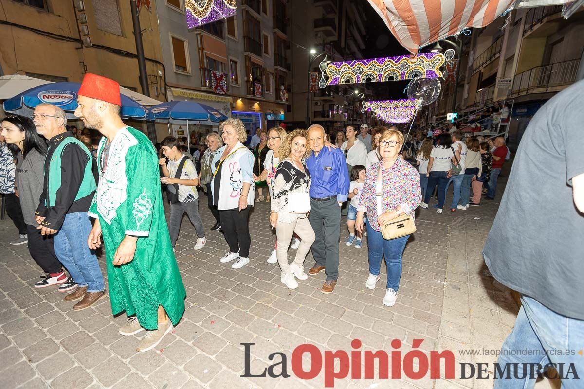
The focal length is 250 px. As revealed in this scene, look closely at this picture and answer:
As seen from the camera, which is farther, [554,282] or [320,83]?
[320,83]

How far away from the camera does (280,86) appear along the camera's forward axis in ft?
93.2

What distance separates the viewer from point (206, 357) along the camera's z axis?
2518 millimetres

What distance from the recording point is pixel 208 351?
259 centimetres

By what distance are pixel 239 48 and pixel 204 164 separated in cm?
2070

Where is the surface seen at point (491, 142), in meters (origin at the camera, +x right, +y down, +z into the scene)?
(7.97, -2.07, 9.88)

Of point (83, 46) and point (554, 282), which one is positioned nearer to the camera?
point (554, 282)

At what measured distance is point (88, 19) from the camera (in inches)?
414

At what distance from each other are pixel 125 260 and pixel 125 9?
15485 millimetres

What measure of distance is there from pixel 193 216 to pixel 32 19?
11.3m

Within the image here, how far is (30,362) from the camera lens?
2459 mm

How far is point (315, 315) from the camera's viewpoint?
308 centimetres

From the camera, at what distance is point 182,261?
4.45 m

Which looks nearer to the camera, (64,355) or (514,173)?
(514,173)

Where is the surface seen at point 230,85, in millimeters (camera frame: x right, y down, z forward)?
(-5070, -8957, 20391)

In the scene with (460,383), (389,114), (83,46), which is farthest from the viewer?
(389,114)

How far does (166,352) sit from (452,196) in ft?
32.3

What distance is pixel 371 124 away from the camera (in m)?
72.3

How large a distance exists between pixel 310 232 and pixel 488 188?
28.0 feet

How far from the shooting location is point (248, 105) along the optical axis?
74.5 feet

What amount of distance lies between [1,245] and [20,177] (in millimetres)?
3098

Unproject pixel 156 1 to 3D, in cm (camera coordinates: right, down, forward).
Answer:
(-771, -1102, 1414)

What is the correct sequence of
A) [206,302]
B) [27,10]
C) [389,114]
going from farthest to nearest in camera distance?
[389,114] → [27,10] → [206,302]
